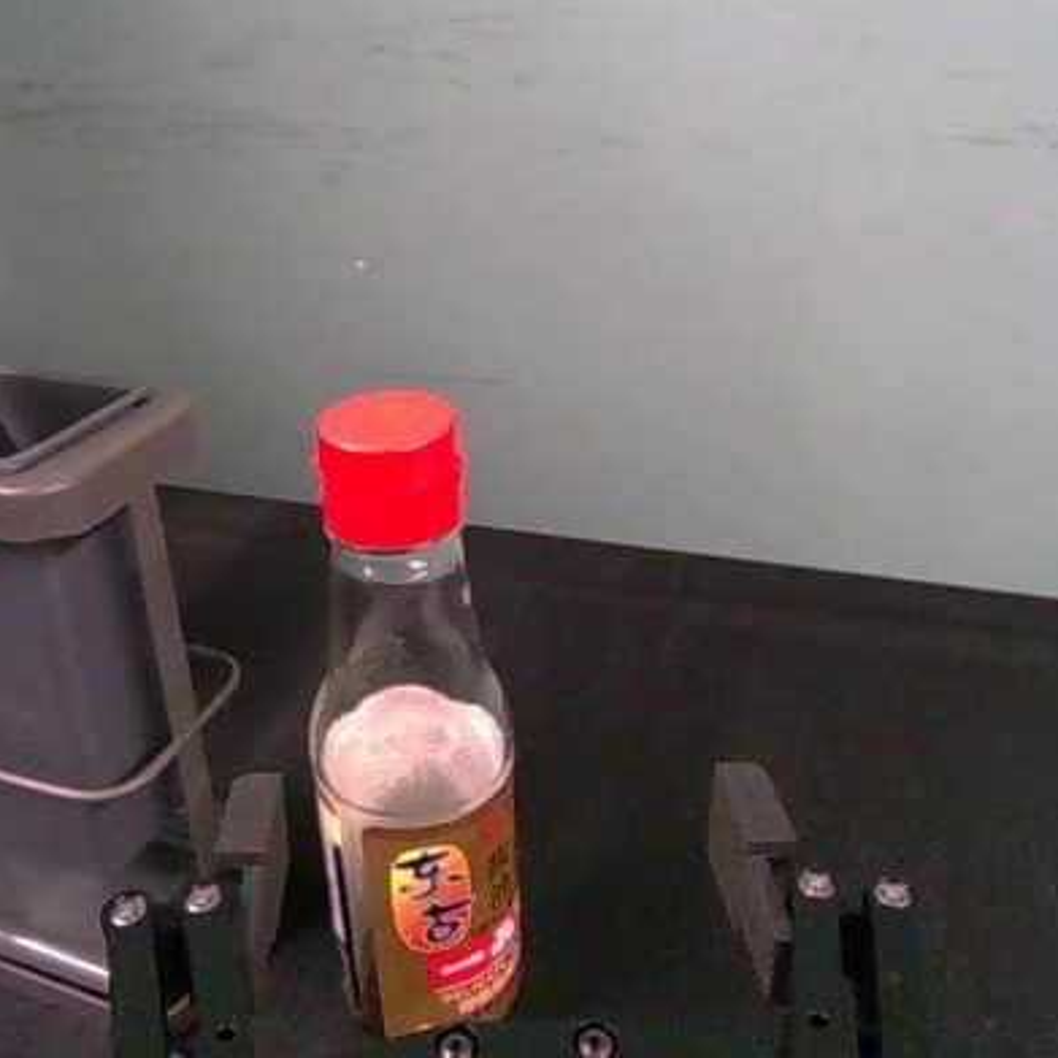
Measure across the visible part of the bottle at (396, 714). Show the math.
Real span ~ 4.4 cm
Endpoints: (312, 723), (506, 703)
Apparent span = sqrt((506 - 312)**2 + (723 - 703)**2) = 195 px
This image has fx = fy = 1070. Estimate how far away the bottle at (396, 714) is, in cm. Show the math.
Distance = focal length * real span / apparent span = 1070 * 4.4 / 195 = 24.1 cm
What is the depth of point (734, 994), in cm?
29.0
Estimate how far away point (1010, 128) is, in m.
0.65
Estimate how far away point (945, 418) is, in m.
0.74
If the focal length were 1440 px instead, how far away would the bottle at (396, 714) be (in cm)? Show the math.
Distance = focal length * real span / apparent span = 1440 * 4.4 / 195 = 32.5 cm
